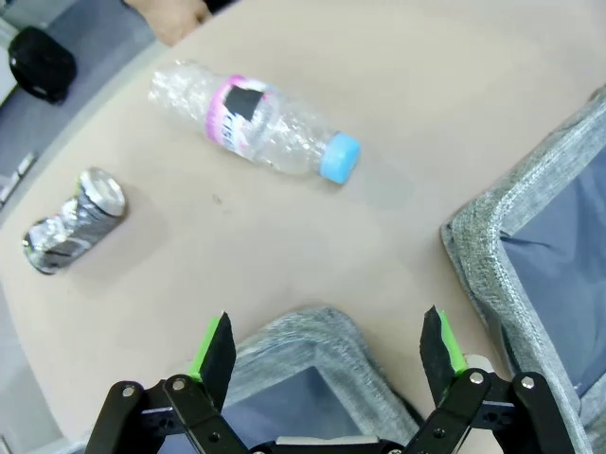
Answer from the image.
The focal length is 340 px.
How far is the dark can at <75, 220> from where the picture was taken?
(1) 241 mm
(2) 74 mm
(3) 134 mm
(1)
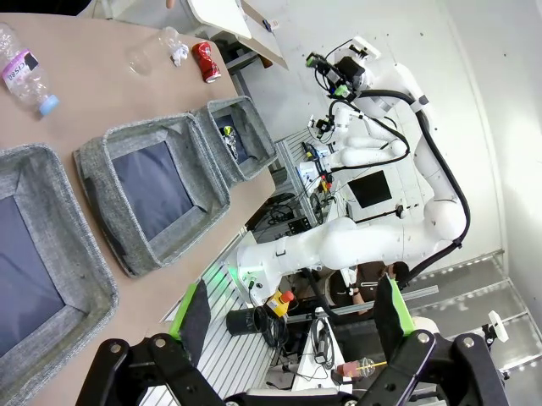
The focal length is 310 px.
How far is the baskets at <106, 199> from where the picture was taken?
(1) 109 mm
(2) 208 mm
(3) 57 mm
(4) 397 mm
(4)
